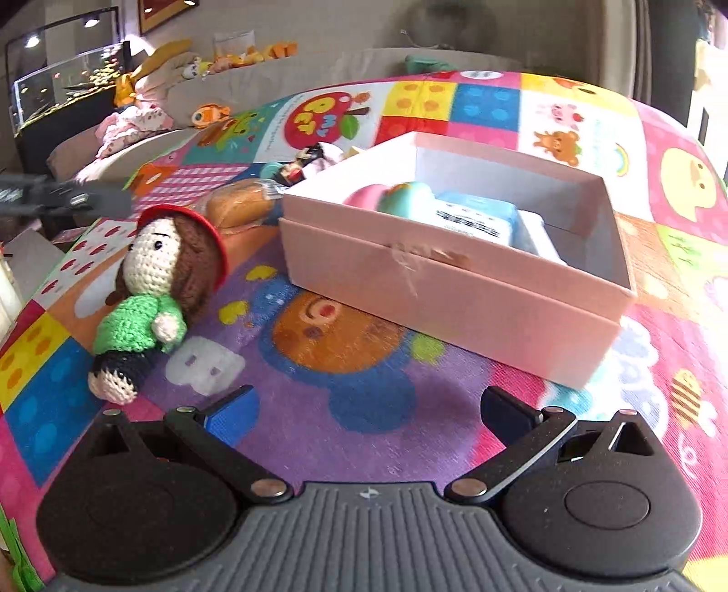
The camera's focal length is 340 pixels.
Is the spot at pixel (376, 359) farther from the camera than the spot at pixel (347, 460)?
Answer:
Yes.
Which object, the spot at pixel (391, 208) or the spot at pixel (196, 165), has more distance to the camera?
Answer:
Probably the spot at pixel (196, 165).
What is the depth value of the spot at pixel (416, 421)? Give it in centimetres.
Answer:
It's roughly 15.2 cm from the lens.
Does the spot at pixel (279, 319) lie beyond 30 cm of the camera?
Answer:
No.
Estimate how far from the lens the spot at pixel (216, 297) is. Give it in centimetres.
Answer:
Estimated at 22.5 cm.
